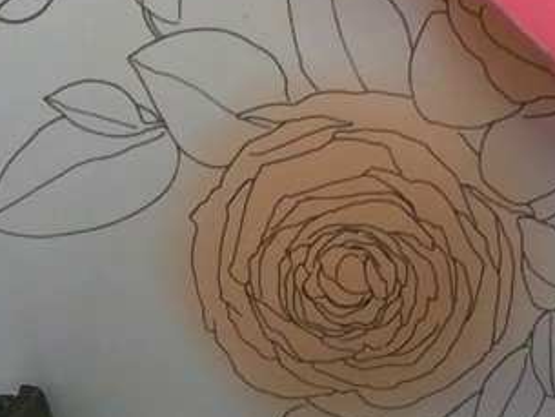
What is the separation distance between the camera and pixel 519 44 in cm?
8.4

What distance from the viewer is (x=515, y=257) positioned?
3.56 inches

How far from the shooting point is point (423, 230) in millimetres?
91

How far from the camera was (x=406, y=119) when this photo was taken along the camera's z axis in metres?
0.088

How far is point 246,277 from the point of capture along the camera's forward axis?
9.6 cm

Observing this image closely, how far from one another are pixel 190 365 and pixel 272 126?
31mm

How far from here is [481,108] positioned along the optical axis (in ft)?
0.284

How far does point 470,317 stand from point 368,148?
0.078 ft

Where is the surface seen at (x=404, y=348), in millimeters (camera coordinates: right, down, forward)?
(16, 17, 96)

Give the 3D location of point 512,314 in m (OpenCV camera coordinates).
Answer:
(0.028, 0.013, 0.092)

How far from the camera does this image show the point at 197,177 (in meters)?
0.094

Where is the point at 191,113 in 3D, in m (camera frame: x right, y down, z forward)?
(-0.009, -0.011, 0.092)

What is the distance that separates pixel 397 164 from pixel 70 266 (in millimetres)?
41

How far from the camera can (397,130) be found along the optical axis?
3.49 inches

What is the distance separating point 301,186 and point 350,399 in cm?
2.7

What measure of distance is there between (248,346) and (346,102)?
0.106ft

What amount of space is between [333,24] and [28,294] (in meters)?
0.049

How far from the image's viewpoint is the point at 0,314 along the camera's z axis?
0.103 m
